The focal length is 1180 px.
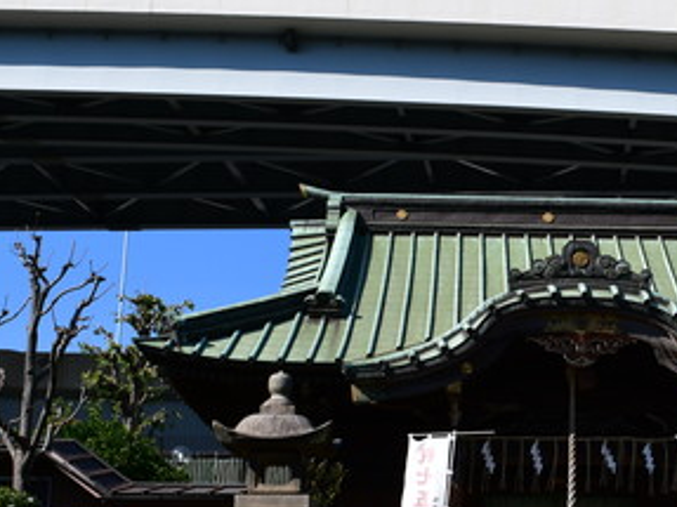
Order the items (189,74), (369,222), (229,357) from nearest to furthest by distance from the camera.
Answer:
(229,357), (369,222), (189,74)

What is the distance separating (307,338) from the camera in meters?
15.6

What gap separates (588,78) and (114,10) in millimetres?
9885

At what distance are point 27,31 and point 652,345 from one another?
17.4m

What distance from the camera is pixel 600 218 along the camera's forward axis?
18.7 meters

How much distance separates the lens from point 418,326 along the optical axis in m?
16.0

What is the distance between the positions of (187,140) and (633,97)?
11127mm

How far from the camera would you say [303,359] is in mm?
14695

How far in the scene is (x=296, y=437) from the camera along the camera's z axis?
27.5 feet

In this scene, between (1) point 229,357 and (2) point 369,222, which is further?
(2) point 369,222

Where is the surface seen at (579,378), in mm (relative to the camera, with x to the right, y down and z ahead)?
(2979, 1545, 14385)

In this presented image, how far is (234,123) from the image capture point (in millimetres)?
27996

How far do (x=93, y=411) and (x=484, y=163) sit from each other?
1138cm

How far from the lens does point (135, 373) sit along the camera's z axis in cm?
3023

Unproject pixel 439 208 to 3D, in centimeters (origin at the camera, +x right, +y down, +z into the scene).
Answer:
(164, -72, 1910)

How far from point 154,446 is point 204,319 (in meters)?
13.1

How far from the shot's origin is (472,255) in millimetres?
18108

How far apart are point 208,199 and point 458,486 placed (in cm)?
2109

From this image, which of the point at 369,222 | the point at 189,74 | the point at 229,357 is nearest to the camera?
the point at 229,357

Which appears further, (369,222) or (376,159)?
(376,159)

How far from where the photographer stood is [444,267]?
1781 cm

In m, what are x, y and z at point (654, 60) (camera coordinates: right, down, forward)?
(6.83, -4.20, 25.30)

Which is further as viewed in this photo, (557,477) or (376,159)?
(376,159)
